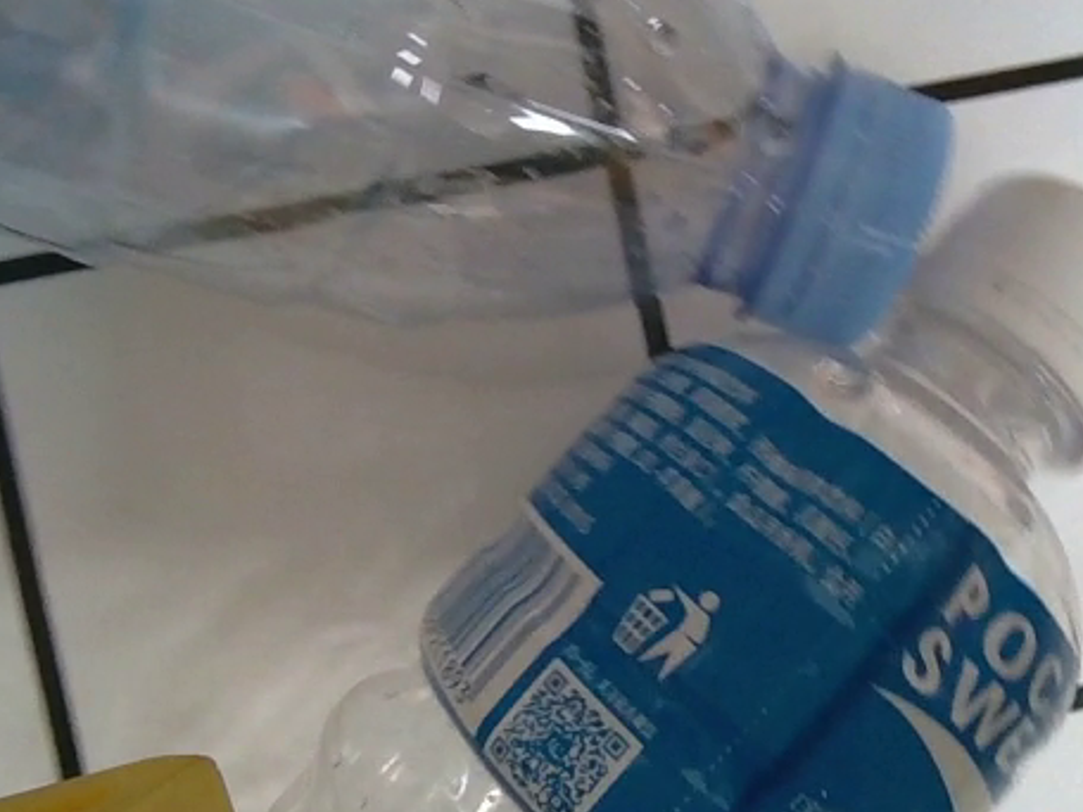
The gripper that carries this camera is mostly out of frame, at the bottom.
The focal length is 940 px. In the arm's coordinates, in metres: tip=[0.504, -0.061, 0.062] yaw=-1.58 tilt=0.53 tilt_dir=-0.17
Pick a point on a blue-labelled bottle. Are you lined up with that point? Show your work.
Blue-labelled bottle: pixel (713, 711)
Spot straight below the gripper: (693, 807)
Offset right in the picture ≈ 0.001 m
Offset up in the picture ≈ 0.011 m
Picture right, in the arm's axes = (cos(yaw), sin(yaw)) = (cos(-1.58), sin(-1.58)) = (-0.009, -1.000)
Picture up, in the arm's axes = (-sin(yaw), cos(yaw)) = (1.000, -0.009)
Move = offset right · picture right + offset up · picture up = 0.001 · (-0.009, -1.000) + 0.011 · (1.000, -0.009) = (0.011, -0.001) m
Goal = tip + move = (0.504, -0.061) + (0.011, -0.001) = (0.515, -0.062) m
Length of the move = √(0.011² + (-0.001)²) = 0.011 m
Lined up (within 0.02 m)? 0.011 < 0.02, so yes
